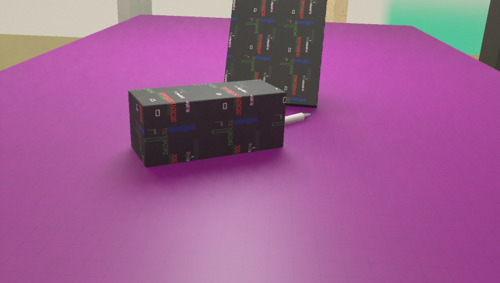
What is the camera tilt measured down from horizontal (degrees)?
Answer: 21
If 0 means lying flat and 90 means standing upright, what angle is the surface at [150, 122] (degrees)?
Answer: 90
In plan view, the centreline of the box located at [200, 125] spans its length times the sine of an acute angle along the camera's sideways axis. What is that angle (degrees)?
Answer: 63
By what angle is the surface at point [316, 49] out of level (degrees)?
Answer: 65
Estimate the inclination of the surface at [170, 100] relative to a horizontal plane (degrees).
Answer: 1
